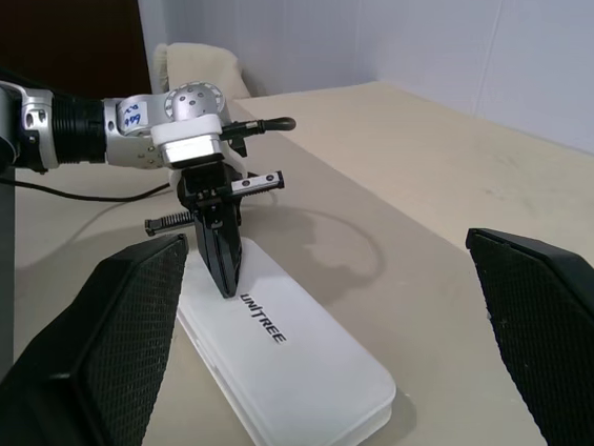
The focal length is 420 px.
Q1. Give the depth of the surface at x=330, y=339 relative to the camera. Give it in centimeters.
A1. roughly 28.7cm

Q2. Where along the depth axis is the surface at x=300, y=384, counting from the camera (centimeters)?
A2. roughly 26.3cm

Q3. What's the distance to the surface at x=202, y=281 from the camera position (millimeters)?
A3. roughly 333mm

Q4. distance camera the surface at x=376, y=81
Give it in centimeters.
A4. roughly 97.8cm

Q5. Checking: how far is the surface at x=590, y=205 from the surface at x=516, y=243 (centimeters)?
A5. roughly 52.3cm

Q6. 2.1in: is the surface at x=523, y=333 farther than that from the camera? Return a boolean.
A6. true

